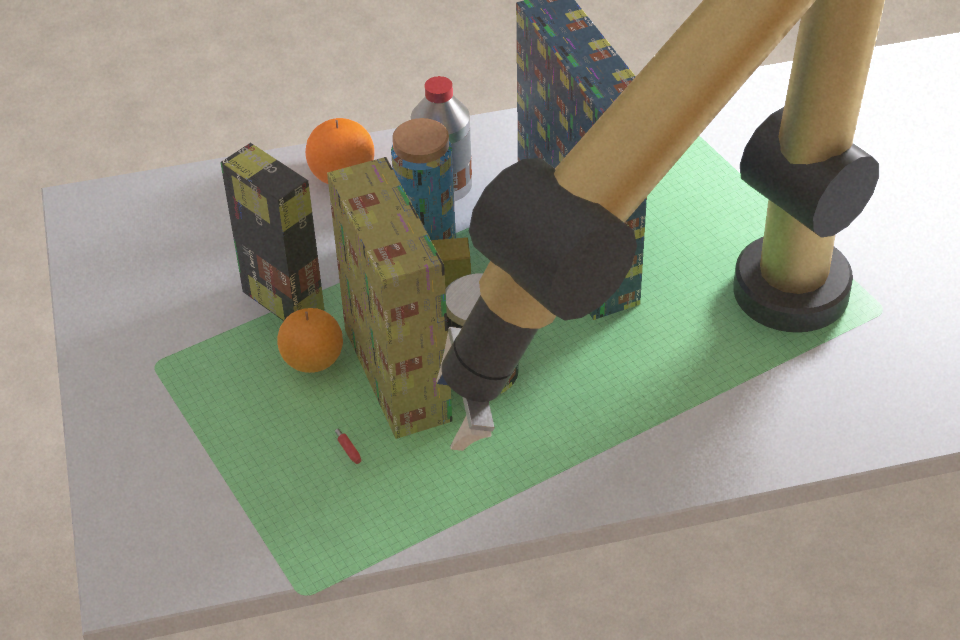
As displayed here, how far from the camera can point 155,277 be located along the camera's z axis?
6.179 feet

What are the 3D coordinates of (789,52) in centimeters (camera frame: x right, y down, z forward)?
(57.9, -50.1, 328.3)

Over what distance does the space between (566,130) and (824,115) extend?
0.252 metres

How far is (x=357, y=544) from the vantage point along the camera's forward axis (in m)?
1.632

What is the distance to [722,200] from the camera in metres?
1.946

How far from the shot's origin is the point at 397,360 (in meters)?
1.640

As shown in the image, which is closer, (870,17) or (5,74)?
(870,17)

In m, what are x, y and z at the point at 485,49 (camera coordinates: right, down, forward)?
(0.010, -0.511, 3.310)

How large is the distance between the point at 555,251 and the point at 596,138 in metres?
0.112

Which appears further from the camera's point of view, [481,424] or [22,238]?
[22,238]

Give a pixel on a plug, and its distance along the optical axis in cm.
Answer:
(348, 446), 170.1 cm

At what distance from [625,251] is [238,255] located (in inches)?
22.16

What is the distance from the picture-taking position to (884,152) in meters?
1.996

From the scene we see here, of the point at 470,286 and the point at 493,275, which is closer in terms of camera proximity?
the point at 493,275

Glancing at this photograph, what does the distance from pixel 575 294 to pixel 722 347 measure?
448 mm

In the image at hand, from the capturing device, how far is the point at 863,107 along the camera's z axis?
2.052m

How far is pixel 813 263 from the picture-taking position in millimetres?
1766

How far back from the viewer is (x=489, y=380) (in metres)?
1.483
